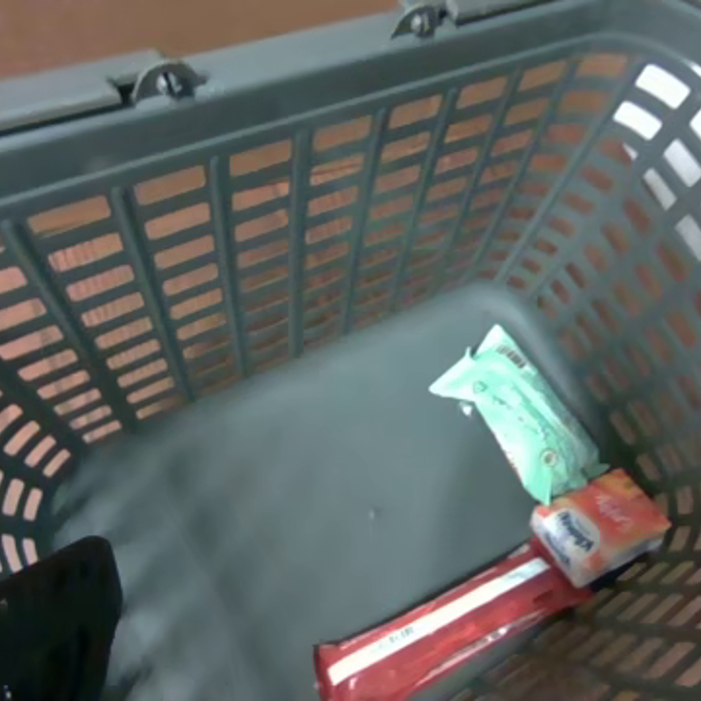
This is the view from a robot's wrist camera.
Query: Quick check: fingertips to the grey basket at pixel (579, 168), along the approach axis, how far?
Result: 11.9 inches
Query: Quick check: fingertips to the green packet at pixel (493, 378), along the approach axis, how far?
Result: 12.1 inches
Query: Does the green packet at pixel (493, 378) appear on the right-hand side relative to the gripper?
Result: yes
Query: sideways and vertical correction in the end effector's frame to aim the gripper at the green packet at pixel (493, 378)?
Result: right 2.0 inches; down 5.2 inches
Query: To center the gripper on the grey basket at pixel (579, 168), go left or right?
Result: right
